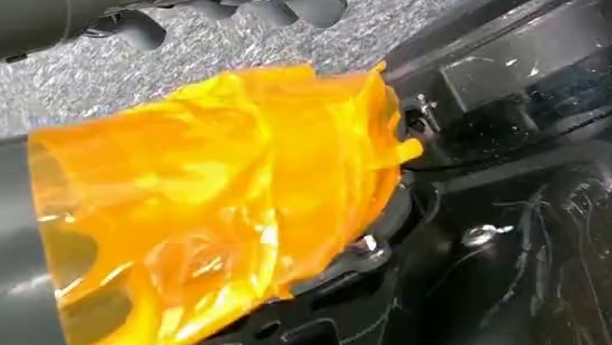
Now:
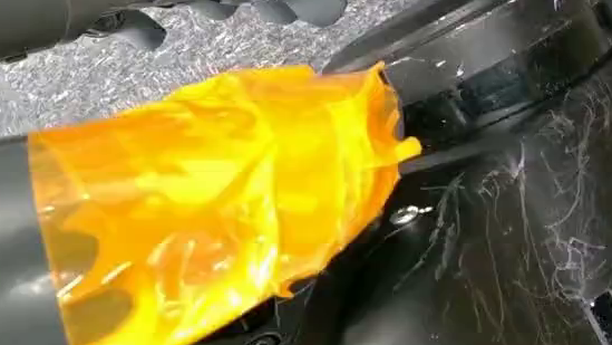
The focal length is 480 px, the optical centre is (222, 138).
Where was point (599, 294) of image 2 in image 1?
out of view
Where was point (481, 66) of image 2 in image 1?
[559, 64]
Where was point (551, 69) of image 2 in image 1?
out of view
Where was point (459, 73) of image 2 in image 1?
[533, 72]
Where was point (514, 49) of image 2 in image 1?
[600, 44]
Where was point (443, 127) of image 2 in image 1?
[513, 135]
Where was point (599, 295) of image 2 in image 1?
out of view
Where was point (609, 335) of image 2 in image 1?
out of view
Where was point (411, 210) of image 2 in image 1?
[487, 229]
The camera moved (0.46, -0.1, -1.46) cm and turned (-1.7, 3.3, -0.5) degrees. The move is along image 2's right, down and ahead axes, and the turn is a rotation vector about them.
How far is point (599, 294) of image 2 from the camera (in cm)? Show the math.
In image 1: out of view, so can't triangulate
Depth ≈ 14.3 cm
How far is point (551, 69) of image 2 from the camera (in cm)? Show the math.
In image 1: out of view, so can't triangulate
Depth ≈ 15.2 cm
